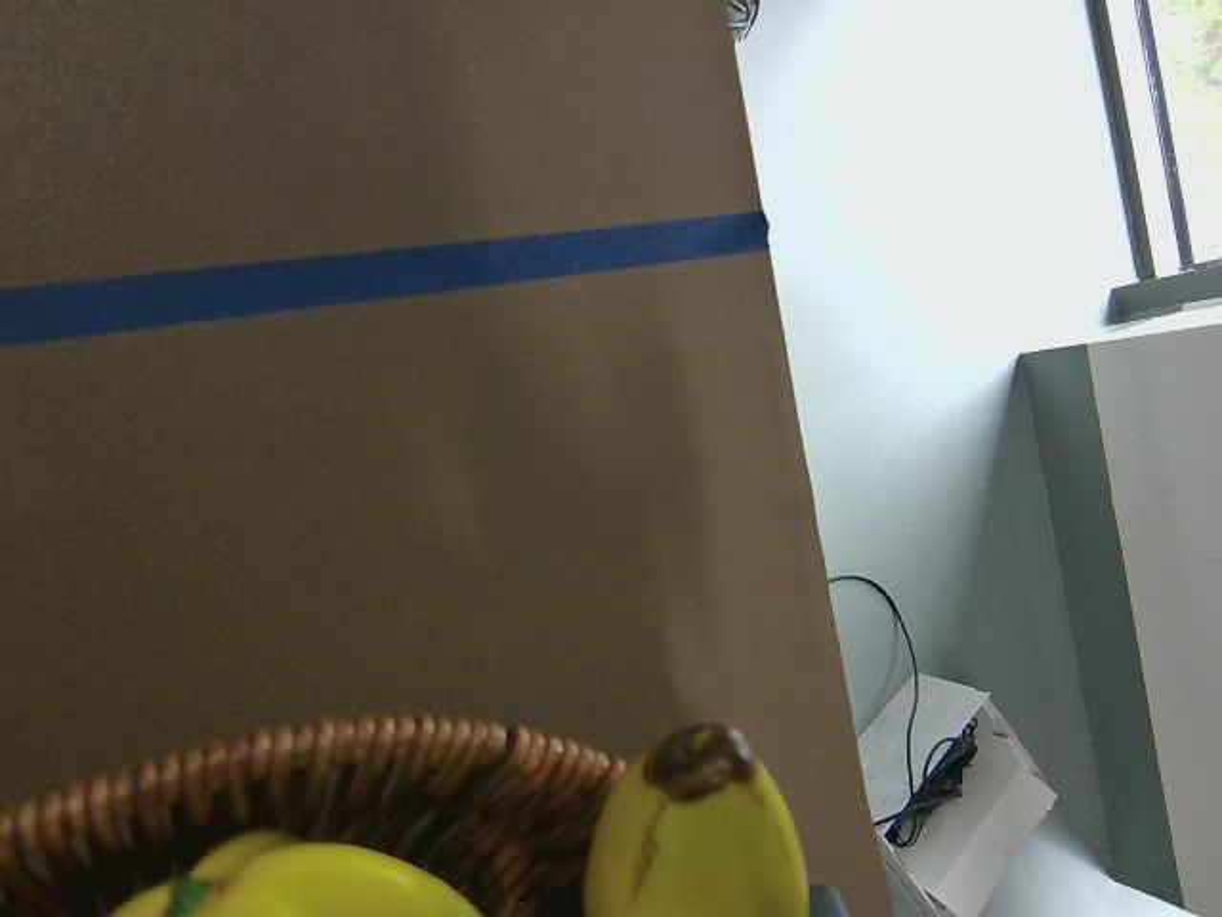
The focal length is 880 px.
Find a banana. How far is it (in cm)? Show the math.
Pixel: (694, 831)
Opposite edges: (598, 820), (791, 820)
Size in pixels = 791 − 598 = 193 px
Physical size ≈ 2.9 cm
Depth = focal length × physical size / size in pixels = 880 × 2.9 / 193 = 13.2 cm
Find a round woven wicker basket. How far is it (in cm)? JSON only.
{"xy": [489, 803], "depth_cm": 15.6}
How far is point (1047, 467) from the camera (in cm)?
125.8
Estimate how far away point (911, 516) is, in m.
1.173
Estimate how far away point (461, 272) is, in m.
0.195
